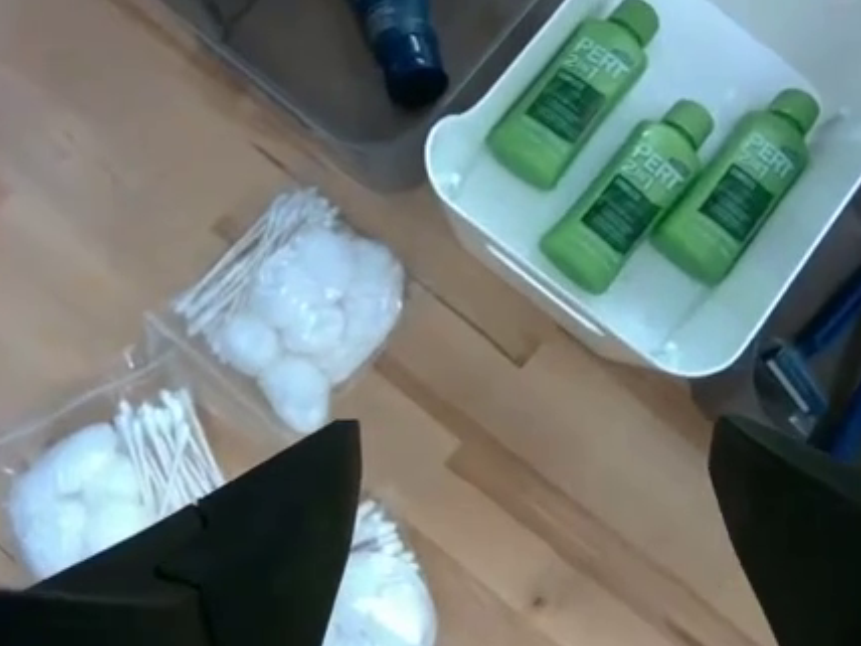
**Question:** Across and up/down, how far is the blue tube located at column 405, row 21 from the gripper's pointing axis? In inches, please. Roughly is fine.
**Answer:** Left: 2 in and up: 3 in

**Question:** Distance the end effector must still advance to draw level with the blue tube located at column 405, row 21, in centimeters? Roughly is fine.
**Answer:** 23 cm

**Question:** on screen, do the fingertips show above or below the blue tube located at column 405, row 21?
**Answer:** Below

